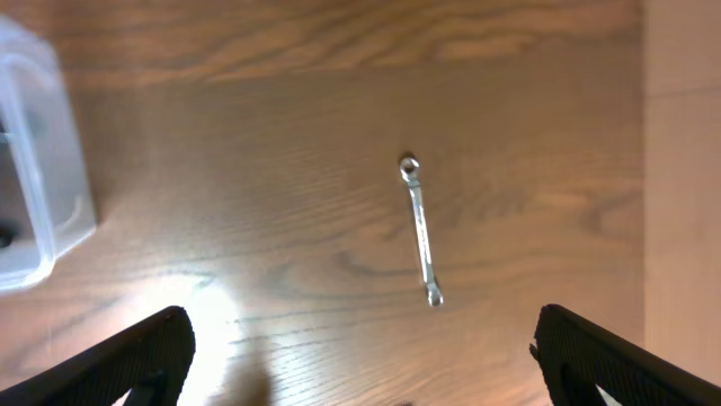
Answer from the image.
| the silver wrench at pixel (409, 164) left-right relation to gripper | right |
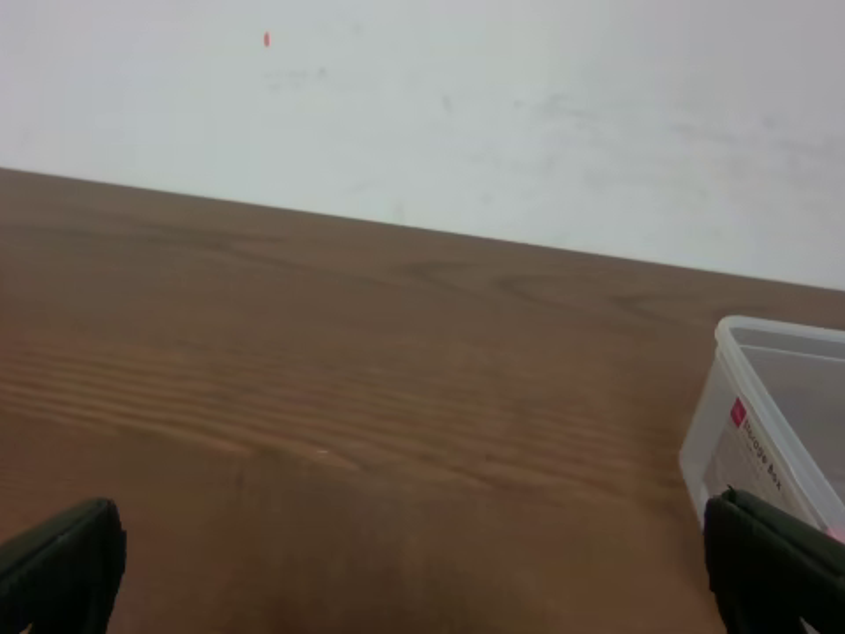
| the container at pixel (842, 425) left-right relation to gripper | right |
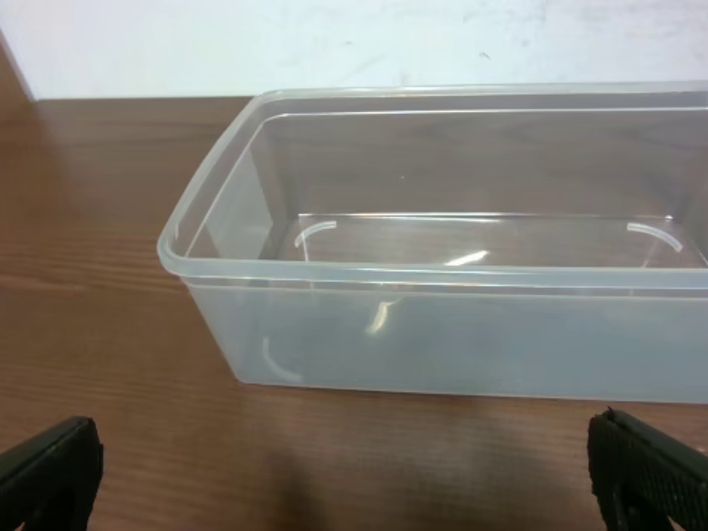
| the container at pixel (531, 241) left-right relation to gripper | right |
